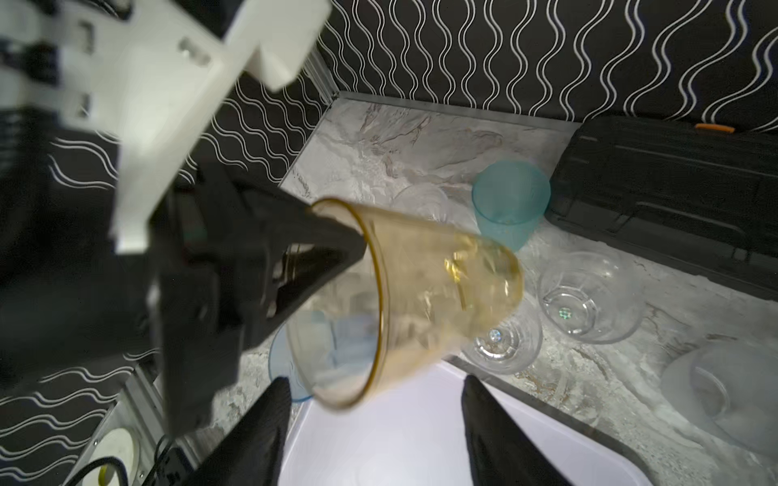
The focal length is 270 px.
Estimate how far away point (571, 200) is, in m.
0.328
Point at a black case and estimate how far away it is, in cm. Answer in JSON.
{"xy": [668, 189], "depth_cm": 29.6}
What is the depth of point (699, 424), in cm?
26.5
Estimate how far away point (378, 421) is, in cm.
36.1
